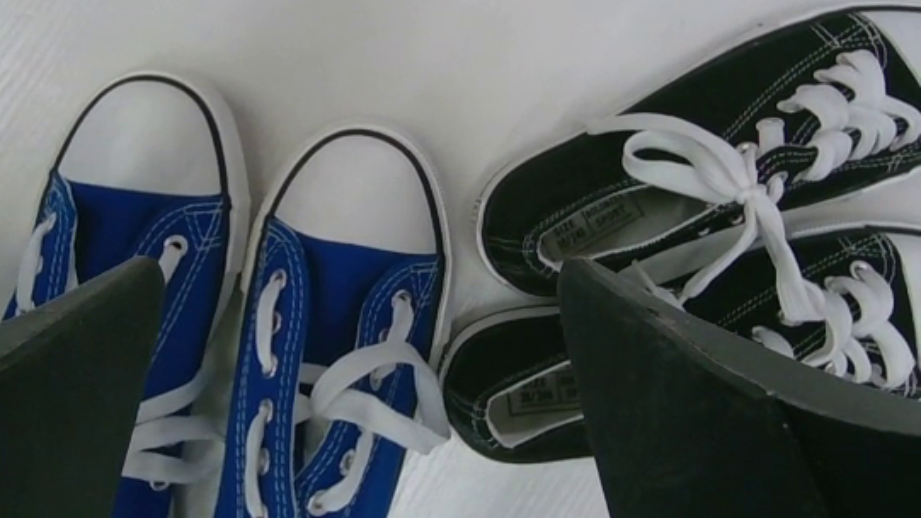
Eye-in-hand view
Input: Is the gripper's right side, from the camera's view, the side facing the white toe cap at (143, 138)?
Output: no
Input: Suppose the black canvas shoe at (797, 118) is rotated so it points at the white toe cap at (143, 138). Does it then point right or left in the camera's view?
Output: left
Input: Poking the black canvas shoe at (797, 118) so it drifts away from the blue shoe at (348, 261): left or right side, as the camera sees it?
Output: left
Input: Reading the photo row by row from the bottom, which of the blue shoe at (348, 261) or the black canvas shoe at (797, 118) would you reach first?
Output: the blue shoe
